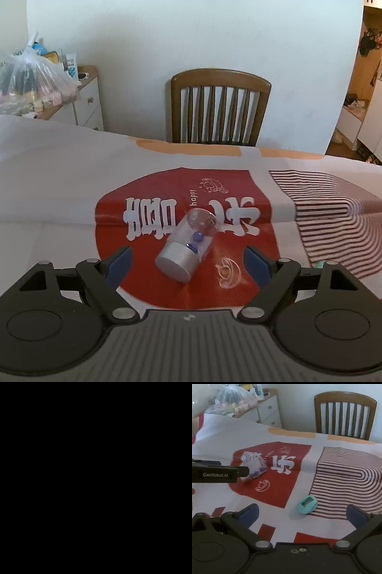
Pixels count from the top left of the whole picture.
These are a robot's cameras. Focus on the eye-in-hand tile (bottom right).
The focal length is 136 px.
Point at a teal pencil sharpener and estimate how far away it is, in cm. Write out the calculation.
Position in the image: (307, 504)
Opposite edges: (299, 512), (315, 497)
Size in pixels = sqrt((315 - 299)^2 + (512 - 497)^2) = 22 px
Physical size: about 3.9 cm
Depth = focal length * physical size / size in pixels = 136 * 3.9 / 22 = 24.1 cm
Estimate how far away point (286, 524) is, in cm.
22.8
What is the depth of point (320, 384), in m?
0.812
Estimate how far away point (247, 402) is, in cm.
65.0
